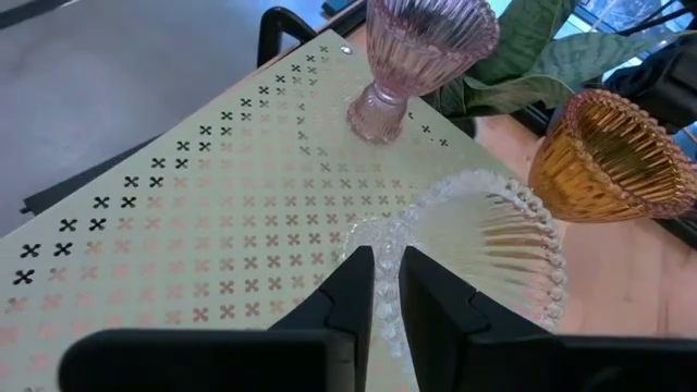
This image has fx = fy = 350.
The estimated depth of the point at <622, 308> from the camera is 41.1 centimetres.
Seen from the camera, the point at <69, 124> lies at a depth of 110.6 centimetres.
Between the point at <157, 85> and the point at <393, 111>, the one lying at greater depth is the point at <157, 85>.
Weighing the point at <352, 232> against the point at <370, 363> for camera distance, the nearer is the point at <370, 363>.
The direct distance between the point at <157, 85> and the point at <352, 232> works out to 135.7 centimetres.
A string stretched from the point at <370, 363> to the point at <622, 308> would measure 39.7 centimetres.
